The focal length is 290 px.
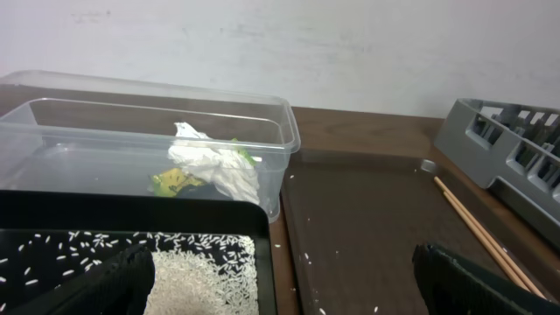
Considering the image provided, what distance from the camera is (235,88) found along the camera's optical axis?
589mm

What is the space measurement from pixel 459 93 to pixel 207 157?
0.67 metres

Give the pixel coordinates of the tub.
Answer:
(140,131)

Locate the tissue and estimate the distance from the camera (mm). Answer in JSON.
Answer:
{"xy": [214, 166], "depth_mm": 286}

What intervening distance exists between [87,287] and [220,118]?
335mm

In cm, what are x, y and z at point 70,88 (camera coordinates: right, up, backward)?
(-26.4, 8.6, -35.0)

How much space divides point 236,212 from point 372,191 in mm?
216

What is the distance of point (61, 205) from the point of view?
0.27 meters

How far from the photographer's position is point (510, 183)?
42.5 cm

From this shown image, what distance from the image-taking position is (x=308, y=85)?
612 millimetres

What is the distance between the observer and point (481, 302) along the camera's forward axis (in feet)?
0.21

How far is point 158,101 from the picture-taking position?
14.63 inches

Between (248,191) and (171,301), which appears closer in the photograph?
(171,301)

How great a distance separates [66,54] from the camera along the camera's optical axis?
0.50 meters

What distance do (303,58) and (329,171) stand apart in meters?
0.27

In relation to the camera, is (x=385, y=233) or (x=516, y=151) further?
(x=516, y=151)

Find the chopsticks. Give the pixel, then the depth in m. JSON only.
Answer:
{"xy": [476, 232], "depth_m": 0.364}

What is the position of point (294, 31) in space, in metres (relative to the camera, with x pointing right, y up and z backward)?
(0.024, 0.244, -0.550)

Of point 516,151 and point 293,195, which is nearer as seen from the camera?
point 293,195

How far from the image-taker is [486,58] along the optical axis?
0.65 meters
